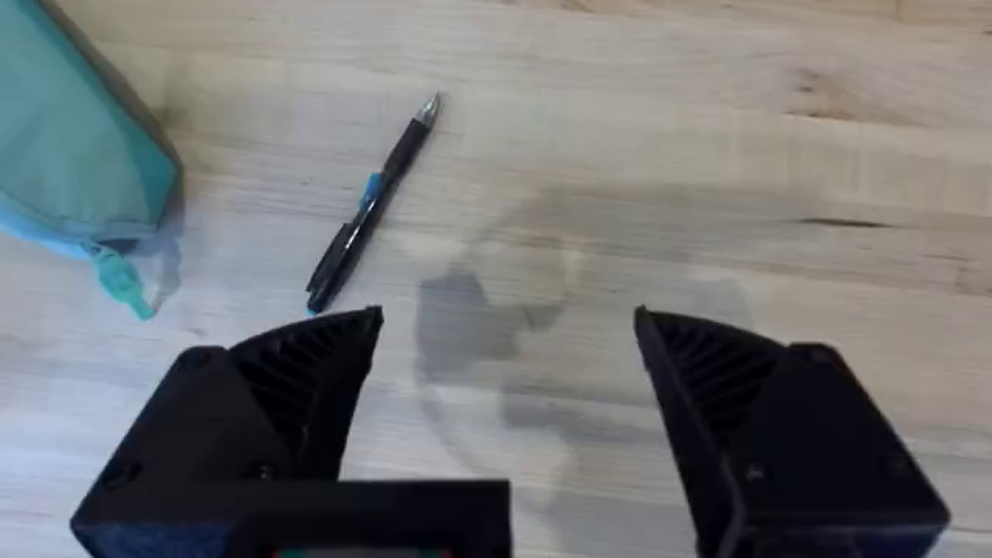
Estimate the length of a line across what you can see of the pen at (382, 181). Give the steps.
Actual size ≈ 14.1 cm
Edge pixels: (310, 311), (428, 101)
Size in the image = √((428 - 310)² + (311 - 101)²) = 241 px
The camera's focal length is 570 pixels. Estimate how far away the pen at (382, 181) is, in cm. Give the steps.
Distance = focal length × actual size / size in the image = 570 × 14.1 / 241 = 33.3 cm
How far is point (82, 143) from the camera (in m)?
0.29
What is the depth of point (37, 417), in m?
0.35
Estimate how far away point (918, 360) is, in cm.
33.0
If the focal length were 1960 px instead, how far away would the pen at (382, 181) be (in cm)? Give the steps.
Distance = focal length × actual size / size in the image = 1960 × 14.1 / 241 = 114.7 cm
